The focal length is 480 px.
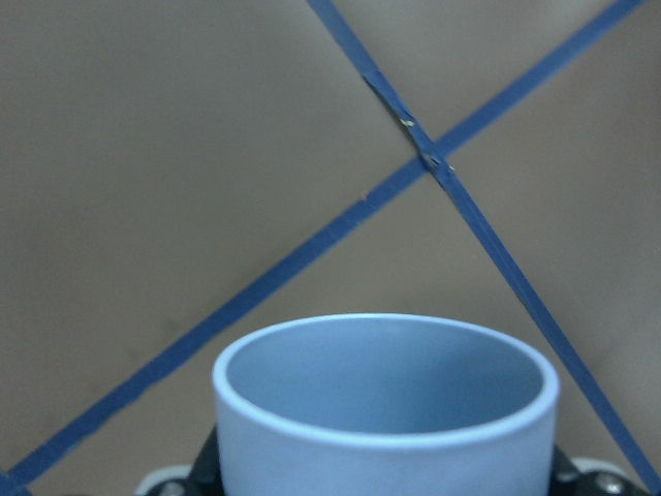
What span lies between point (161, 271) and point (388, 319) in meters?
0.105

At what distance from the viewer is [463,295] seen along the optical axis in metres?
0.239

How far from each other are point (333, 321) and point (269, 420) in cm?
6.4

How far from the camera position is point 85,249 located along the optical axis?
0.657 feet

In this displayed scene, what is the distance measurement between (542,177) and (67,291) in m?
0.231

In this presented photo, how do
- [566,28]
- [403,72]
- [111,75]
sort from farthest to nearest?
[566,28] > [403,72] > [111,75]

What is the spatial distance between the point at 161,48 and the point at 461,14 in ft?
0.471

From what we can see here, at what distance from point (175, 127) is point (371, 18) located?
10.5 cm

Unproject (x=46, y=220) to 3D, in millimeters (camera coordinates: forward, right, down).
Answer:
(196, -119, -10)

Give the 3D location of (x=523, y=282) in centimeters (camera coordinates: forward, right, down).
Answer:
(24.6, 9.6, 2.0)

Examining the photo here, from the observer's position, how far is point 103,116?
0.658 ft

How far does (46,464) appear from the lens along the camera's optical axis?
0.197 meters

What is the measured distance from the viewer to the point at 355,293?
22.6cm

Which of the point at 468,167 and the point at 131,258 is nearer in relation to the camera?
the point at 131,258

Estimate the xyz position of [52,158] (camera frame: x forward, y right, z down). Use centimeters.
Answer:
(19.5, -11.7, -3.5)

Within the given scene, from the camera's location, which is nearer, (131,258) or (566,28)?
(131,258)

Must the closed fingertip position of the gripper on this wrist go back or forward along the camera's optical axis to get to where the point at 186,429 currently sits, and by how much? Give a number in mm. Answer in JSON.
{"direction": "forward", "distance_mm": 50}

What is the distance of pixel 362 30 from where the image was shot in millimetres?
225

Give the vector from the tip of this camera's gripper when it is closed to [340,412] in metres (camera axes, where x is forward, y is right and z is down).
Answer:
(-0.015, -0.010, -0.009)

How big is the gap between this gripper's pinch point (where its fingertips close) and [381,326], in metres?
0.033

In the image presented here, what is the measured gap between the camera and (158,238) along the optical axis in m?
0.207

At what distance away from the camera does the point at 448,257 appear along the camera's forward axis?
23.7cm

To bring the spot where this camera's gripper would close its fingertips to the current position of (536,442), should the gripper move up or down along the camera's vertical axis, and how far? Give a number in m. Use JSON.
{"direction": "up", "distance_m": 0.017}

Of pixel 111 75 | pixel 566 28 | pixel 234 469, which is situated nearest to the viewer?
pixel 234 469

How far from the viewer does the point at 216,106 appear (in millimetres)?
211

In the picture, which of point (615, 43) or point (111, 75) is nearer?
point (111, 75)

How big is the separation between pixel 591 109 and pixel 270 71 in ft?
0.560
